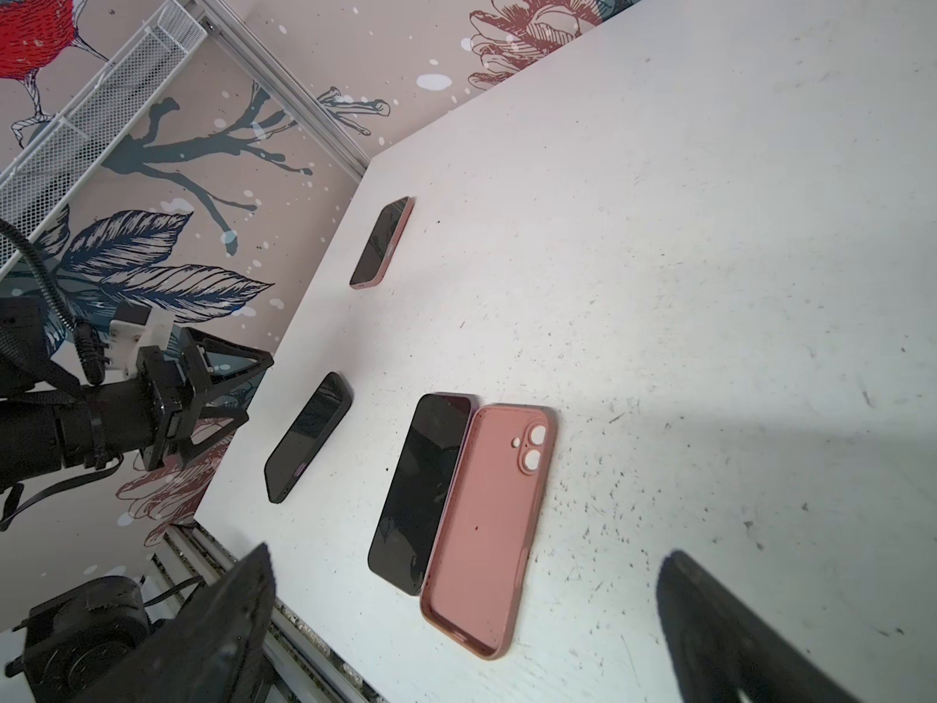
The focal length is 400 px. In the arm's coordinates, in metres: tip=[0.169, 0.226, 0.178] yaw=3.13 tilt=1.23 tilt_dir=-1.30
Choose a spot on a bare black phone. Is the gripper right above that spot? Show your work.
Bare black phone: pixel (422, 493)
Spot straight below the gripper: (670, 625)
Offset right in the picture ≈ -0.164 m
Offset up in the picture ≈ 0.093 m
Picture right, in the arm's axes = (cos(yaw), sin(yaw)) = (cos(3.13), sin(3.13)) = (-1.000, 0.012)
Picture up, in the arm's axes = (-sin(yaw), cos(yaw)) = (-0.012, -1.000)
Move = offset right × picture right + offset up × picture up = -0.164 × (-1.000, 0.012) + 0.093 × (-0.012, -1.000) = (0.163, -0.095) m
New position = tip + move = (0.169, 0.226) + (0.163, -0.095) = (0.332, 0.131) m
Length of the move = √(0.163² + (-0.095)²) = 0.189 m
Lined up (within 0.02 m)? 0.189 ≥ 0.02, so no
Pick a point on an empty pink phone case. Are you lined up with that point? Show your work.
Empty pink phone case: pixel (489, 522)
Spot straight below the gripper: (670, 625)
Offset right in the picture ≈ -0.103 m
Offset up in the picture ≈ 0.063 m
Picture right, in the arm's axes = (cos(yaw), sin(yaw)) = (cos(3.13), sin(3.13)) = (-1.000, 0.012)
Picture up, in the arm's axes = (-sin(yaw), cos(yaw)) = (-0.012, -1.000)
Move = offset right × picture right + offset up × picture up = -0.103 × (-1.000, 0.012) + 0.063 × (-0.012, -1.000) = (0.102, -0.064) m
New position = tip + move = (0.169, 0.226) + (0.102, -0.064) = (0.271, 0.162) m
Length of the move = √(0.102² + (-0.064)²) = 0.120 m
Lined up (within 0.02 m)? 0.120 ≥ 0.02, so no
